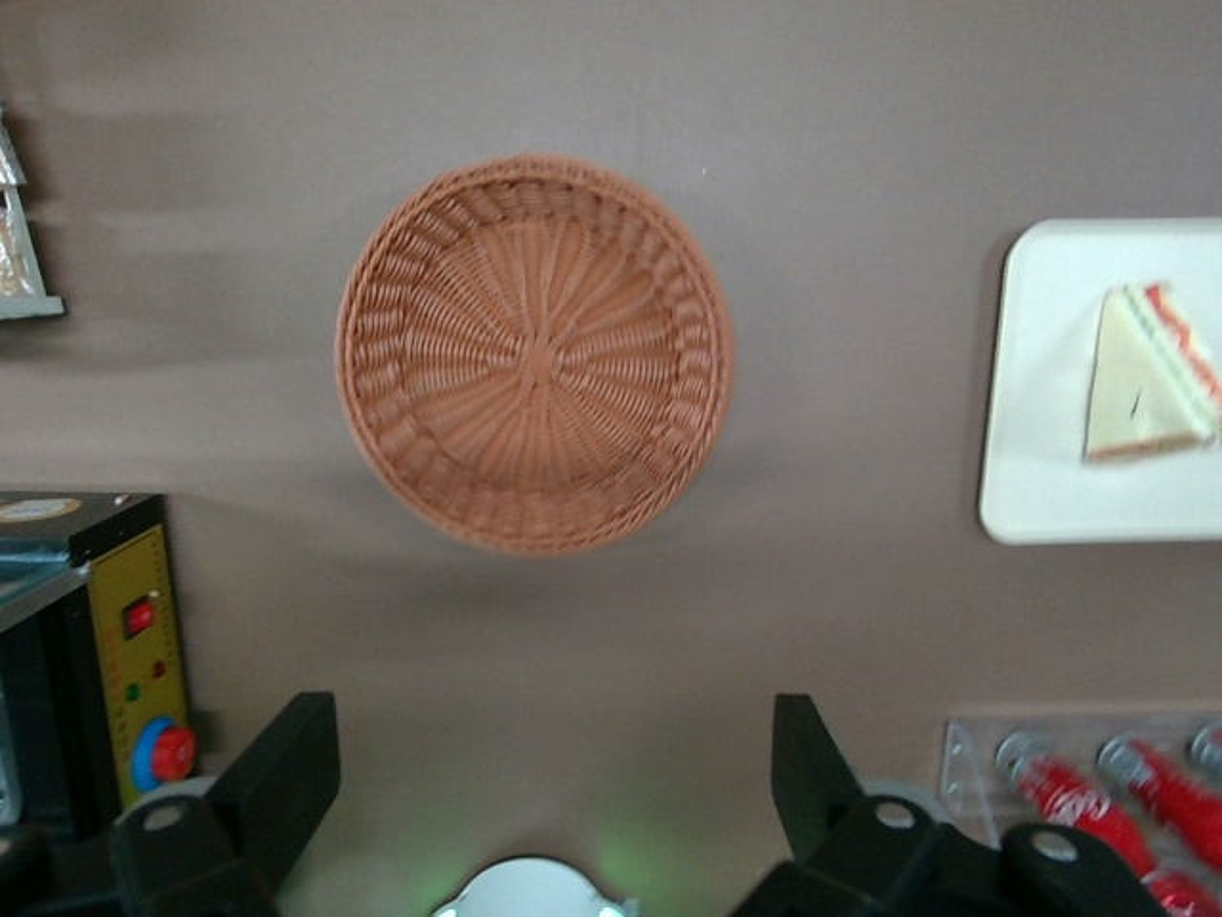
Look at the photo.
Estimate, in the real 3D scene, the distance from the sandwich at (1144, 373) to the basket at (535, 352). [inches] 19.9 inches
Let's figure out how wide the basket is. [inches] 11.5 inches
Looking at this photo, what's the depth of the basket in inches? 23.2 inches
